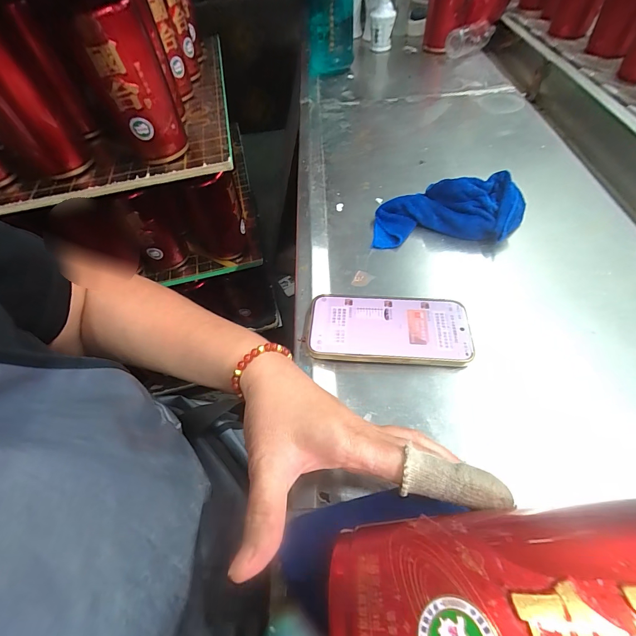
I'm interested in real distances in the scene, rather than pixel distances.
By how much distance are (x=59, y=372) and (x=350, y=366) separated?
9.10 inches

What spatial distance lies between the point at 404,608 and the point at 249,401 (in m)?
0.131

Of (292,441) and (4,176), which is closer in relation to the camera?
(292,441)

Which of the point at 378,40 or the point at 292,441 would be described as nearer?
the point at 292,441

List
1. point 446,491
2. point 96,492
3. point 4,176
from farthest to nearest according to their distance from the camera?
point 4,176 → point 446,491 → point 96,492

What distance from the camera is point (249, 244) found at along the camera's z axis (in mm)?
705

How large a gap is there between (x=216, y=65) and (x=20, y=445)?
0.789m

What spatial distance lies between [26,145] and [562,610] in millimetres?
638

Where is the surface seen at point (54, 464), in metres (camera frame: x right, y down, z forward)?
(-0.114, 0.063, 0.145)

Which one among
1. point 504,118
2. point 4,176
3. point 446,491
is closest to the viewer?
point 446,491

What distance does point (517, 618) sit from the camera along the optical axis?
12.2 cm

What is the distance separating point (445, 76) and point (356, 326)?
0.593 meters

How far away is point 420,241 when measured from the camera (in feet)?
1.390

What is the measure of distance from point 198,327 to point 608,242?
0.455 m

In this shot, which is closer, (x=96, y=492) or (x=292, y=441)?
(x=96, y=492)

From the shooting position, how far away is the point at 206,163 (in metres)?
0.465

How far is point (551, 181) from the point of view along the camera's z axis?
1.511 feet

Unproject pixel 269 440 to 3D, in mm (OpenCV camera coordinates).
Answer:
(-28, 73, 198)

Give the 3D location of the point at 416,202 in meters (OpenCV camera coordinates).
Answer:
(0.125, -0.146, 0.425)

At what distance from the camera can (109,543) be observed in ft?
0.500

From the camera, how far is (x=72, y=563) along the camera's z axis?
140 millimetres

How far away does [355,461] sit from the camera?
7.53 inches

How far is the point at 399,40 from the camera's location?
2.531 feet
